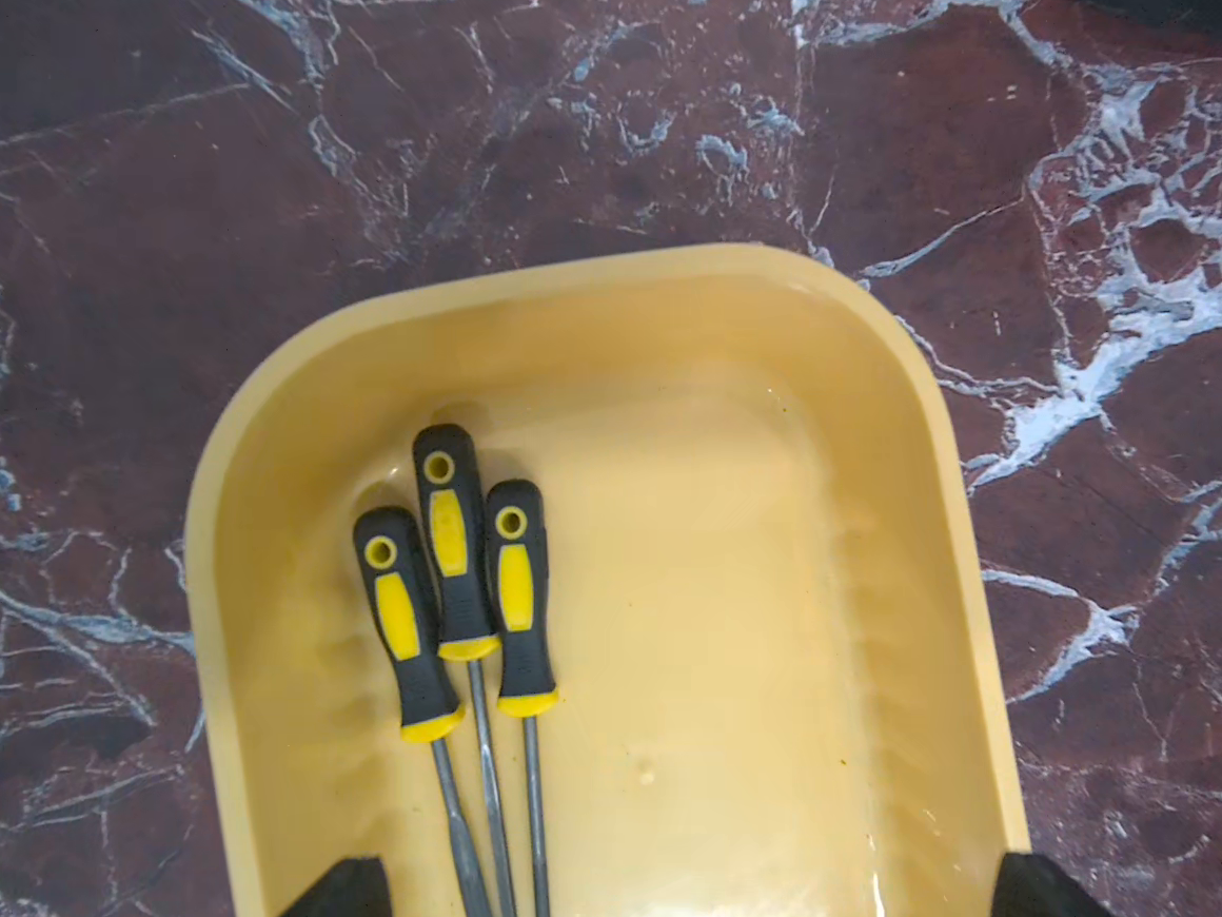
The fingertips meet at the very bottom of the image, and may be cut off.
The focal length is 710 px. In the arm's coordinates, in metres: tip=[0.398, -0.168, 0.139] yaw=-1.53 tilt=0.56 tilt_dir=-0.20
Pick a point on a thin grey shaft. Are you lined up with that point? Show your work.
Thin grey shaft: at (476, 683)
Going straight down, the gripper lands at: (633, 698)
Gap right in the image ≈ -0.045 m
Gap up in the image ≈ 0.006 m
Image right, in the arm's axes = (cos(yaw), sin(yaw)) = (cos(-1.53), sin(-1.53)) = (0.041, -0.999)
Image up, in the arm's axes = (-sin(yaw), cos(yaw)) = (0.999, 0.041)
Move = gap right * image right + gap up * image up = -0.045 * (0.041, -0.999) + 0.006 * (0.999, 0.041) = (0.004, 0.045) m
Target = tip + move = (0.398, -0.168) + (0.004, 0.045) = (0.402, -0.123) m
Length of the move = sqrt(0.004^2 + 0.045^2) = 0.045 m
Lined up (within 0.02 m)? 0.045 >= 0.02, so no
